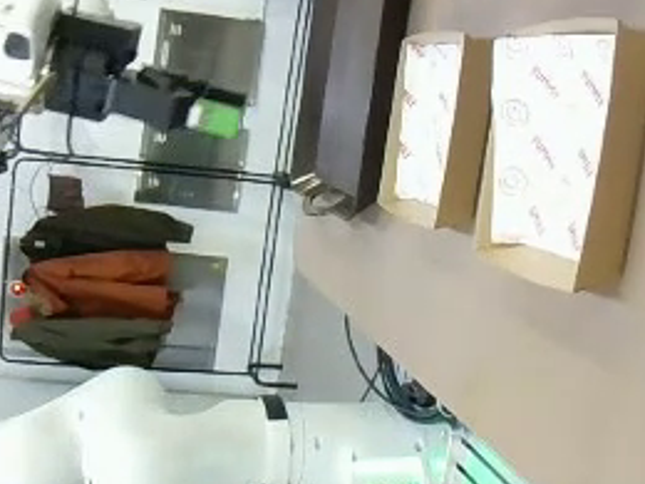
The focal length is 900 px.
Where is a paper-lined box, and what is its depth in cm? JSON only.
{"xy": [442, 85], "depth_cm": 65.9}
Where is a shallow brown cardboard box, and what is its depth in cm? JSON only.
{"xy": [596, 271], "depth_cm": 46.6}
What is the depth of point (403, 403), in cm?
104.3
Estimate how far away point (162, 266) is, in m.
4.402
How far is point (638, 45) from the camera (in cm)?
44.1
